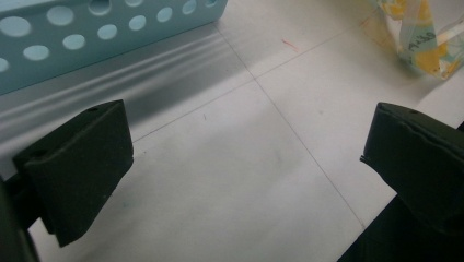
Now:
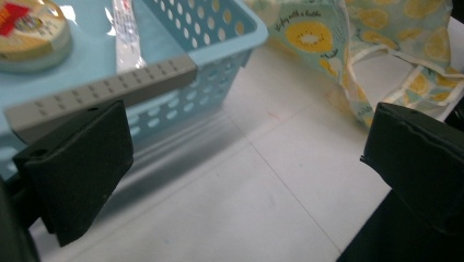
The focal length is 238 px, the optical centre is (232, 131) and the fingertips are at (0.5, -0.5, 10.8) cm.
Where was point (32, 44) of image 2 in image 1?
out of view
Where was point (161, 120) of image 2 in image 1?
[120, 29]
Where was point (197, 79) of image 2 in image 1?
out of view
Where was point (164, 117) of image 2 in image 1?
[126, 25]
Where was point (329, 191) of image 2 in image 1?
[356, 149]
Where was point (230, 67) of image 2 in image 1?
out of view
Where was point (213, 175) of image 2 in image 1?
[199, 117]
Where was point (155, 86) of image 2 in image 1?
out of view
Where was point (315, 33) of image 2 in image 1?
out of view
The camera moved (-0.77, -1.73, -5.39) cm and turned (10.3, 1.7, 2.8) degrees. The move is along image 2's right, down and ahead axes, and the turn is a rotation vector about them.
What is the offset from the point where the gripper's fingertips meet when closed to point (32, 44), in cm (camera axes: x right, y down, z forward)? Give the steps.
In image 1: out of view, so can't triangulate
Depth by eye ≈ 17.5 cm
Right of the camera = (x − centre x) × depth ÷ focal length = (32 − 232) × 17.5 ÷ 238 = -14.7 cm
Down from the camera = (y − centre y) × depth ÷ focal length = (44 − 131) × 17.5 ÷ 238 = -6.4 cm
Offset = (right, down, depth) − fingertips = (-14.7, -6.4, 17.5) − (0.5, -0.5, 10.8) = (-15.2, -5.9, 6.7) cm
Between the fingers? no
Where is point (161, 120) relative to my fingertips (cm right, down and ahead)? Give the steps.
In image 1: (120, 29)
Lens distortion: small
With the camera's turn undone = (120, 29) rotated by (-10.3, -1.7, -2.8) degrees = (114, 81)
Shift in x = 114 − 161 = -47 px
Pixels from centre = 114 − 232 = -118 px
Depth = (focal length × move right − pixels from centre × move ahead) ÷ shift = (238 × (-0.77) − (-118) × (-5.39)) ÷ (-47) = (-183.26 − 636.02) ÷ (-47) = -819.28 ÷ (-47) = 17.4 cm
Right of the camera = (x − centre x) × depth ÷ focal length = (161 − 232) × 17.4 ÷ 238 = -5.2 cm
Down from the camera = (y − centre y) × depth ÷ focal length = (120 − 131) × 17.4 ÷ 238 = -0.8 cm
Offset = (right, down, depth) − fingertips = (-5.2, -0.8, 17.4) − (0.5, -0.5, 10.8) = (-5.7, -0.3, 6.6) cm
Between the fingers? no
